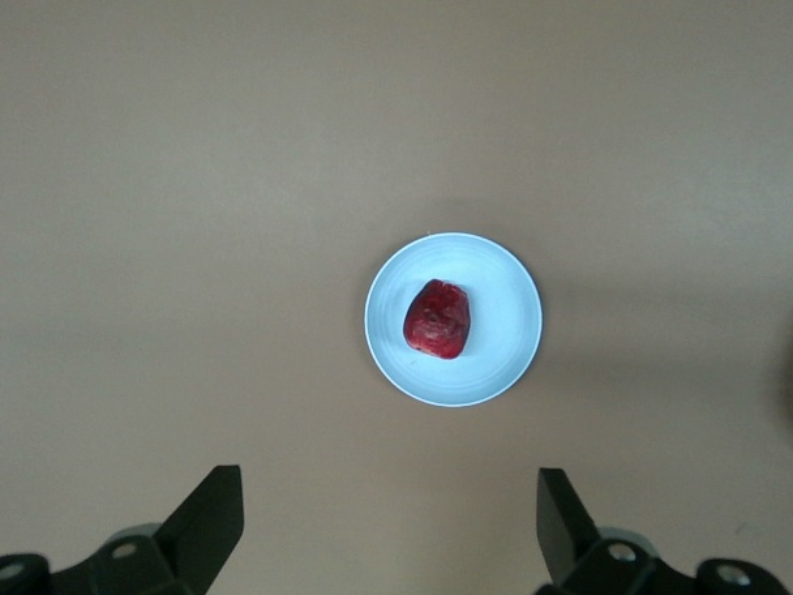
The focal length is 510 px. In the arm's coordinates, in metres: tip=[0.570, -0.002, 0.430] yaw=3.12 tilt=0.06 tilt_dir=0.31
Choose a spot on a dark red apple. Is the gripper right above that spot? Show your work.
Dark red apple: pixel (436, 326)
Where the gripper would land: (430, 332)
Offset right in the picture ≈ 0.006 m
Offset up in the picture ≈ 0.005 m
Picture right, in the arm's axes = (cos(yaw), sin(yaw)) = (cos(3.12), sin(3.12)) = (-1.000, 0.022)
Picture up, in the arm's axes = (-sin(yaw), cos(yaw)) = (-0.022, -1.000)
Move = offset right × picture right + offset up × picture up = 0.006 × (-1.000, 0.022) + 0.005 × (-0.022, -1.000) = (-0.006, -0.005) m
Goal = tip + move = (0.570, -0.002) + (-0.006, -0.005) = (0.564, -0.007) m
Length of the move = √((-0.006)² + (-0.005)²) = 0.008 m
Lined up (within 0.02 m)? 0.008 < 0.02, so yes
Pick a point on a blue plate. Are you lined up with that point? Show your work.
Blue plate: pixel (505, 308)
Where the gripper would land: (430, 332)
Offset right in the picture ≈ 0.083 m
Offset up in the picture ≈ 0.014 m
Picture right, in the arm's axes = (cos(yaw), sin(yaw)) = (cos(3.12), sin(3.12)) = (-1.000, 0.022)
Picture up, in the arm's axes = (-sin(yaw), cos(yaw)) = (-0.022, -1.000)
Move = offset right × picture right + offset up × picture up = 0.083 × (-1.000, 0.022) + 0.014 × (-0.022, -1.000) = (-0.083, -0.012) m
Goal = tip + move = (0.570, -0.002) + (-0.083, -0.012) = (0.487, -0.014) m
Length of the move = √((-0.083)² + (-0.012)²) = 0.084 m
Lined up (within 0.02 m)? 0.084 ≥ 0.02, so no
